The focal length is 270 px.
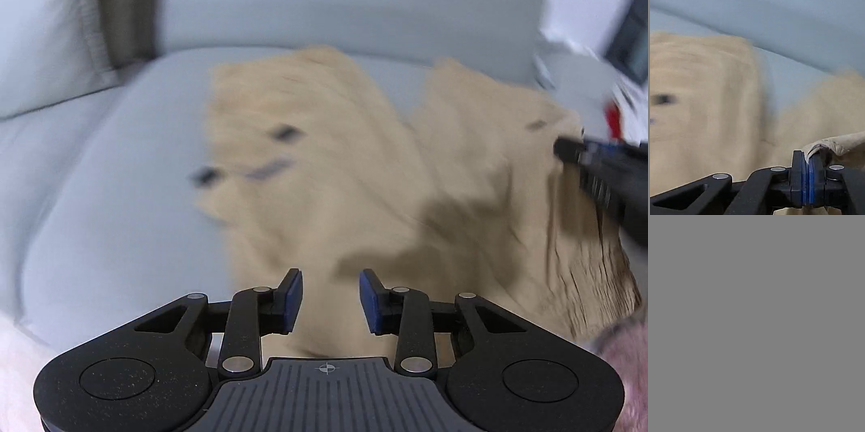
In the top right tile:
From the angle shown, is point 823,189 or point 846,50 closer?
point 823,189

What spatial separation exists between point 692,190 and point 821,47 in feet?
1.807

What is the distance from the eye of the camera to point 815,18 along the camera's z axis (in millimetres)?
566

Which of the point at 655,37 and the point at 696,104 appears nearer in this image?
the point at 696,104

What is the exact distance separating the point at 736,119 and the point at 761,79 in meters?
0.108

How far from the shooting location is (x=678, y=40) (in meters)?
0.496

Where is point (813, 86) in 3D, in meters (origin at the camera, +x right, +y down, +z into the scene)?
(0.100, -0.038, 0.473)

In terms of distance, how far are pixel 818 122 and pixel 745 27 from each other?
34.1 centimetres

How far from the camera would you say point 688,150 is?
30.6 centimetres

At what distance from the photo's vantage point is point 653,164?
0.275 meters

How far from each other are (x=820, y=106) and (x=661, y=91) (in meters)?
0.251

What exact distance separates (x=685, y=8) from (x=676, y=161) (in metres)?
0.497

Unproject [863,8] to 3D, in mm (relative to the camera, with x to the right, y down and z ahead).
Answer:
(229, -219, 524)

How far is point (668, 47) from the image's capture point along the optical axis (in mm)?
471

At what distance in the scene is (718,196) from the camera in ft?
0.263

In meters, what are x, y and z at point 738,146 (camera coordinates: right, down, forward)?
(-0.025, 0.049, 0.328)

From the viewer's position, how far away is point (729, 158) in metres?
0.313

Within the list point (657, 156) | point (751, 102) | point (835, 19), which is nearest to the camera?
point (657, 156)

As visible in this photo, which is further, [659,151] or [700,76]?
[700,76]

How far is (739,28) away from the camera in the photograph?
2.061ft

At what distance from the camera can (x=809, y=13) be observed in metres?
0.567

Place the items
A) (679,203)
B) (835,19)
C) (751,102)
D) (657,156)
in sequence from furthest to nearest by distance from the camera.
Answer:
(835,19) > (751,102) > (657,156) > (679,203)

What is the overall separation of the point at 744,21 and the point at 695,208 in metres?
0.598
